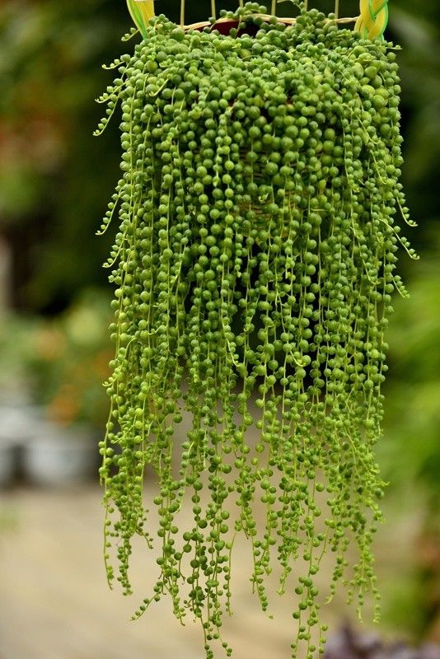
- So how far is the point at (82, 334) from the plant pot near (61, 455) (m)?
- 0.39 metres.
- So how far is the point at (10, 33) from the point at (296, 210) (m)?
- 2.30 metres.
- how far away is the point at (61, 452) from the camera in this shot
[m]
- 4.78 metres.
- Which sits closer to the camera, the point at (82, 334) or the point at (296, 210), in this frame?
- The point at (296, 210).
